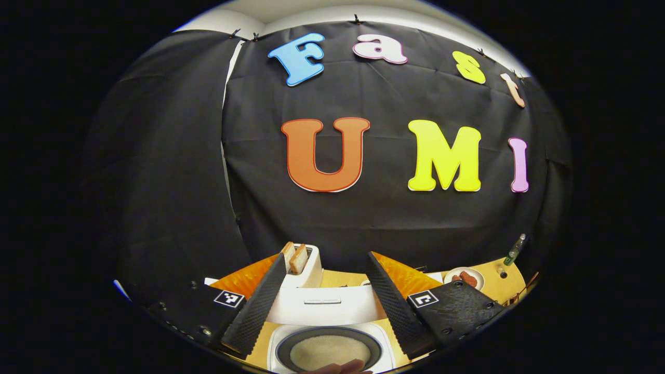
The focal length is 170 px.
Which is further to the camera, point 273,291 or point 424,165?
point 424,165

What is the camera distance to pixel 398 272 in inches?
4.20

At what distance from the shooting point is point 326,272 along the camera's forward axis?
560mm

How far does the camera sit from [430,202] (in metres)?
0.526

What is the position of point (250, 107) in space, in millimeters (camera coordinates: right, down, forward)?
(-329, -378, 531)

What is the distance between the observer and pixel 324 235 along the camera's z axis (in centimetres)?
60.3

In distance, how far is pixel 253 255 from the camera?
2.220 feet

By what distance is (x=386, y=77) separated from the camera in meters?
0.455

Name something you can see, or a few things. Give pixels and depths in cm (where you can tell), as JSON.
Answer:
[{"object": "white toaster", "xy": [307, 271], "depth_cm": 38.6}, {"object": "green label", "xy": [509, 261]}, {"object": "wooden tabletop", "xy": [493, 283]}]

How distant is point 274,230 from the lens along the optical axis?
645 mm

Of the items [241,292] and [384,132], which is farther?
[384,132]

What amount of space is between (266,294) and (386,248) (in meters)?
0.582

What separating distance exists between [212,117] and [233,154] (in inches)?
8.08

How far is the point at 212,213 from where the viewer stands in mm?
517

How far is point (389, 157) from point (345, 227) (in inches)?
12.64

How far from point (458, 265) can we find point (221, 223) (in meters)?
1.082

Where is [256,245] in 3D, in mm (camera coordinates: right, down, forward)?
(-348, 293, 668)

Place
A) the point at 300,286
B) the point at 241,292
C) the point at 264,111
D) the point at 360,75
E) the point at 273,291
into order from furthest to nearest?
the point at 264,111 → the point at 360,75 → the point at 300,286 → the point at 273,291 → the point at 241,292
